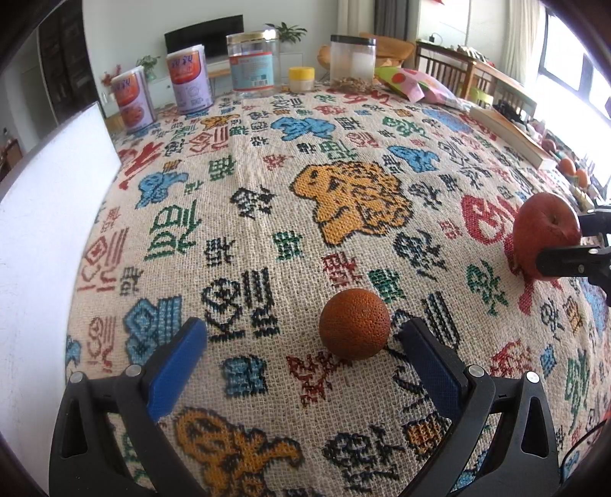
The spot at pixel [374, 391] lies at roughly 9.1 centimeters from the camera.
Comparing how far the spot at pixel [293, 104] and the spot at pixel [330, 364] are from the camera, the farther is the spot at pixel [293, 104].
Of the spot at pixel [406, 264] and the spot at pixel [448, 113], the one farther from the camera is the spot at pixel [448, 113].
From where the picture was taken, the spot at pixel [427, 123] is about 27.9 centimeters away.
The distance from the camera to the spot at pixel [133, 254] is 14.2 centimeters.
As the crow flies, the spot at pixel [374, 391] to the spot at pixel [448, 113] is 47.4 centimeters.
